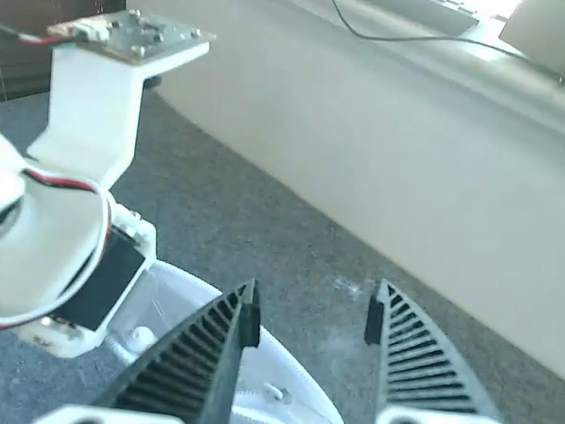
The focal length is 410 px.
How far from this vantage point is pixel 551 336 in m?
0.436

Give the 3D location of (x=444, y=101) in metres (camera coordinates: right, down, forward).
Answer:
(0.157, -0.107, 0.400)

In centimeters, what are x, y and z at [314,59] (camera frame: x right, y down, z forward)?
(3.7, -17.4, 47.3)

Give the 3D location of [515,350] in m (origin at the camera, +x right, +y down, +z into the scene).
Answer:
(0.270, 0.160, 0.473)

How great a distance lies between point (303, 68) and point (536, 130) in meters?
0.257

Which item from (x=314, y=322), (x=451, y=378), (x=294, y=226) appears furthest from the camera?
(x=294, y=226)

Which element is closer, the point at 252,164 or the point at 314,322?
the point at 314,322

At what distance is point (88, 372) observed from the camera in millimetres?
351

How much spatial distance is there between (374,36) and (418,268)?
275 mm

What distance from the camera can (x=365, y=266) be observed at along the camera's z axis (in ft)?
1.715

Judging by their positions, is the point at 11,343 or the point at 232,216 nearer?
the point at 11,343

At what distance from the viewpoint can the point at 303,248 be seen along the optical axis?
1.709ft

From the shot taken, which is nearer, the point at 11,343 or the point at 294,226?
the point at 11,343

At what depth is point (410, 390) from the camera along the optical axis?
8.1 centimetres

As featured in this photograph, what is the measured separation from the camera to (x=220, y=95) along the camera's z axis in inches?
23.97

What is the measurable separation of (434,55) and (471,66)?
3.4 cm

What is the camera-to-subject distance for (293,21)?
46.6 centimetres

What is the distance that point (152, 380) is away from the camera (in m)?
0.086

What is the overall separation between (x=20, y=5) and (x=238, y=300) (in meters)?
0.665

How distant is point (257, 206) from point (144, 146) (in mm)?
187

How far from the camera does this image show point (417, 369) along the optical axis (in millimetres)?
87

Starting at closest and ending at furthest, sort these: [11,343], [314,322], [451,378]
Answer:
[451,378], [11,343], [314,322]

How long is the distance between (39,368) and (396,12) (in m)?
0.427
